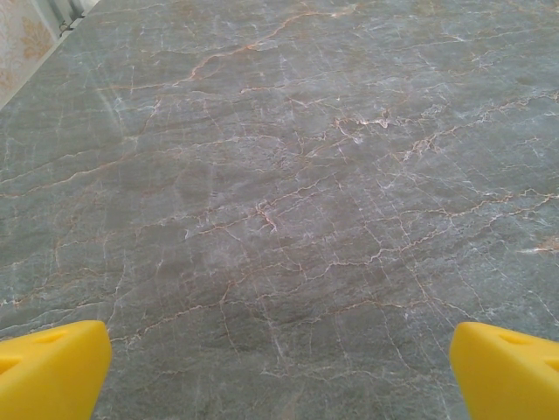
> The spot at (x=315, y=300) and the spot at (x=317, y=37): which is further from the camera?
the spot at (x=317, y=37)
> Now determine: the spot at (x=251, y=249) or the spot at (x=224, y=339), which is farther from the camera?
the spot at (x=251, y=249)
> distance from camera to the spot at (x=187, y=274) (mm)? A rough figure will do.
177 mm
